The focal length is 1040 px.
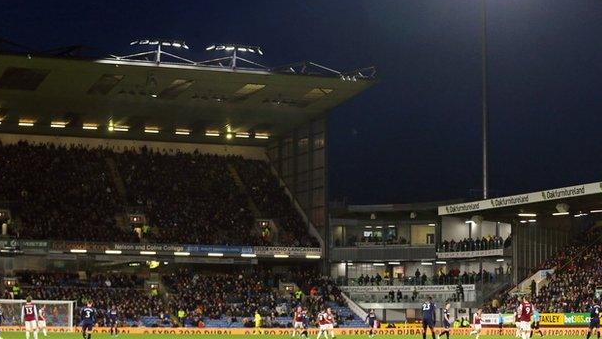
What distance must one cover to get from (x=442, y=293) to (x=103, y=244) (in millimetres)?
25556

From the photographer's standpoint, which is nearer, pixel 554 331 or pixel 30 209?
pixel 554 331

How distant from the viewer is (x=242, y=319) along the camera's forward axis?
7454cm

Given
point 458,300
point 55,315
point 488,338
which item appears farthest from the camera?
point 458,300

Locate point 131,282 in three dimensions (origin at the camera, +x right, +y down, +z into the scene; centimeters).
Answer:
(-1265, 843, 7789)

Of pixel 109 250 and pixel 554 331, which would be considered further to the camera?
pixel 109 250

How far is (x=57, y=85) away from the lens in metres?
72.1

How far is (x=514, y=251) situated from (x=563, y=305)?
1243cm

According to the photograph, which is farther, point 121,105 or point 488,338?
point 121,105

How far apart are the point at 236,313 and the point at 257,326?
5.59 meters

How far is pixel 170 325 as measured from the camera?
71.5 metres

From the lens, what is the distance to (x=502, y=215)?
7735 centimetres

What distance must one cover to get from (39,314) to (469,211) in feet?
122

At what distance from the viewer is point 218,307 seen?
248ft

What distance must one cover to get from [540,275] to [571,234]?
27.8 feet

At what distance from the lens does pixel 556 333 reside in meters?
61.4

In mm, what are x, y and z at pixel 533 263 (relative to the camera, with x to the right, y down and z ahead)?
(17206, 6956, 77356)

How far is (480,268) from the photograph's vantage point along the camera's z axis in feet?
261

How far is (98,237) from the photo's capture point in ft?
254

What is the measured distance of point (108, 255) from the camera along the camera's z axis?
79452 mm

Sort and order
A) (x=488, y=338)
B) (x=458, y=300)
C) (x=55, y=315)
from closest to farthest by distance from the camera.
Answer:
(x=488, y=338)
(x=55, y=315)
(x=458, y=300)

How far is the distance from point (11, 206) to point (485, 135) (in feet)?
116

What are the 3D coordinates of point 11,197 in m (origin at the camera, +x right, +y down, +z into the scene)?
(-21.79, 2.11, 78.56)
